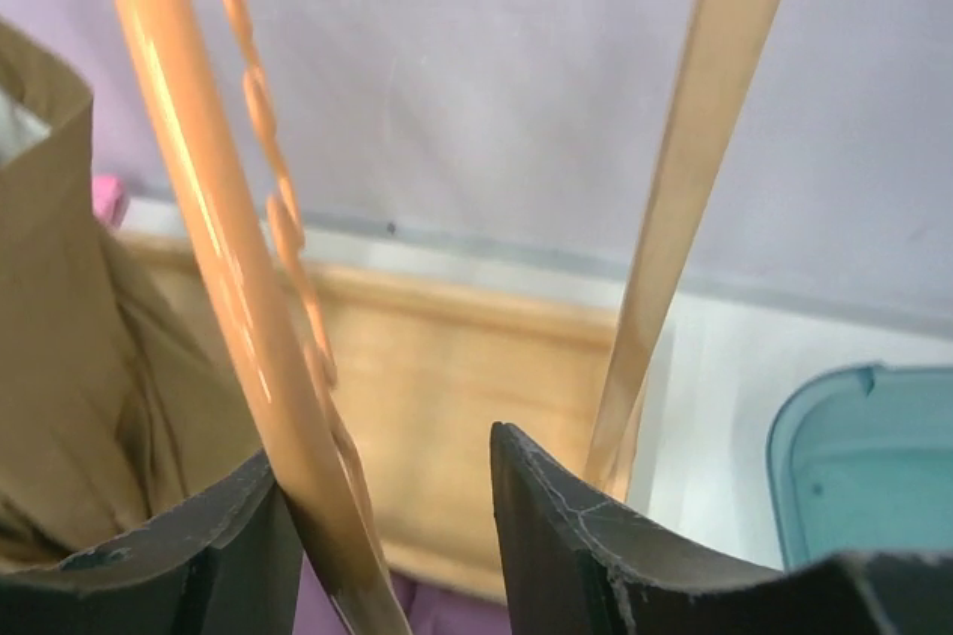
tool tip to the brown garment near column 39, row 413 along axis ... 14.3cm
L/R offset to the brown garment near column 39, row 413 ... 22.2cm to the left
